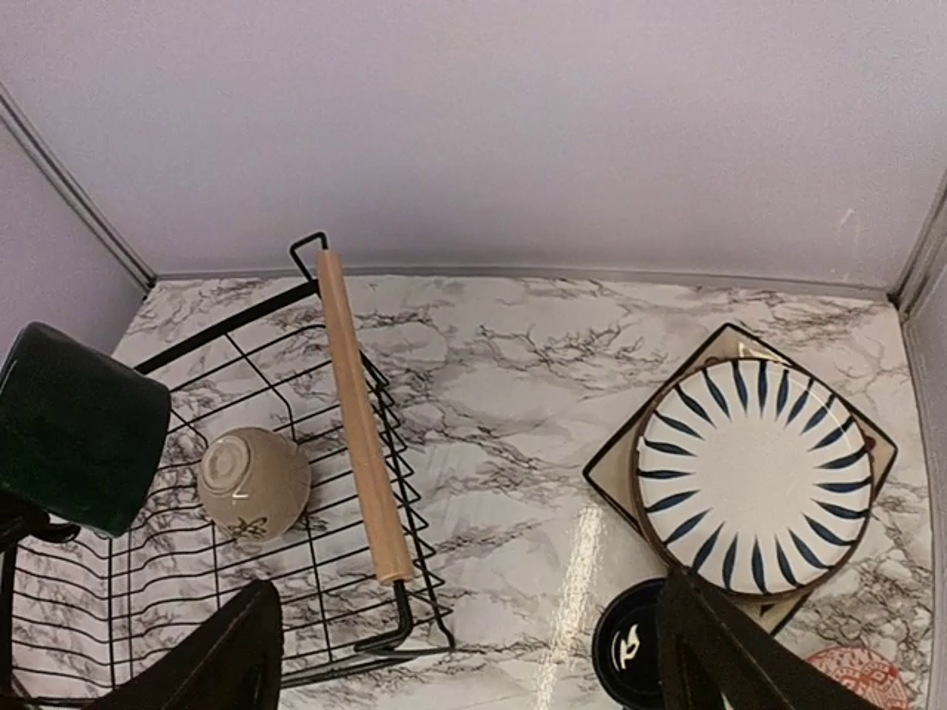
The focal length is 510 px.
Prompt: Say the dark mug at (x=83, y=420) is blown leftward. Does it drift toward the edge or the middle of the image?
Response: the edge

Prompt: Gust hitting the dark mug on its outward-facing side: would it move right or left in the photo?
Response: right

